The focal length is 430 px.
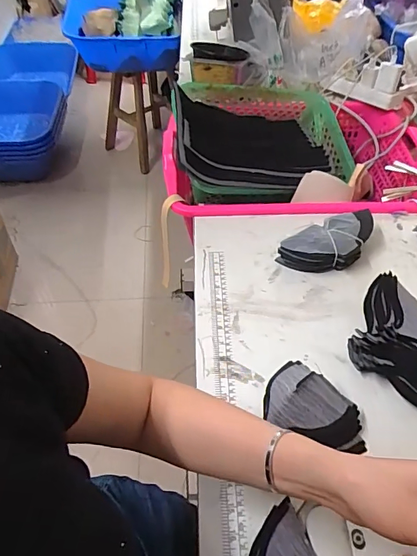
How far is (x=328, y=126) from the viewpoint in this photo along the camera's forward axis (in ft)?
3.136

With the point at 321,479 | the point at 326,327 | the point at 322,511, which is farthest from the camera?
the point at 326,327

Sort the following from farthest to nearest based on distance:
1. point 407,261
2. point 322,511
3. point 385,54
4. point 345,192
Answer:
1. point 385,54
2. point 345,192
3. point 407,261
4. point 322,511

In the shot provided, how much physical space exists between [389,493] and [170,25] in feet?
6.150

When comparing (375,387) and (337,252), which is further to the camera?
(337,252)

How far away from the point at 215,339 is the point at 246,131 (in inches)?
19.10

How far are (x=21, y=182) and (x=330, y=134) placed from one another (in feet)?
5.425

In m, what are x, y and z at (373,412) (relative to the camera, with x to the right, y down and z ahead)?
(0.208, 0.169, 0.537)

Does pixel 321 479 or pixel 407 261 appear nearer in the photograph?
pixel 321 479

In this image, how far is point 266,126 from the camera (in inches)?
35.93

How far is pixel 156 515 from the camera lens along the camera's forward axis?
0.572 m

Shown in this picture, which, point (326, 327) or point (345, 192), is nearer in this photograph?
point (326, 327)

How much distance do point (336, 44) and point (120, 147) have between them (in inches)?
61.12

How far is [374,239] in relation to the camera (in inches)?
28.57

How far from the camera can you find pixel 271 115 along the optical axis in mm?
958

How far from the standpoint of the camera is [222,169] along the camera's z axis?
0.785m

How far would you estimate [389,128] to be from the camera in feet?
3.244

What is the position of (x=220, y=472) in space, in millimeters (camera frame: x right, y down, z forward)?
(11, 181, 396)

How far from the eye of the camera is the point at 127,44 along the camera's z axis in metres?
1.632

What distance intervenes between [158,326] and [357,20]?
110.6cm

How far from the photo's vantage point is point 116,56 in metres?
1.662

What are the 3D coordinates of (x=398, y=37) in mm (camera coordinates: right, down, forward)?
(492, -620, 1104)

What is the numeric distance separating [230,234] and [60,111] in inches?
74.88
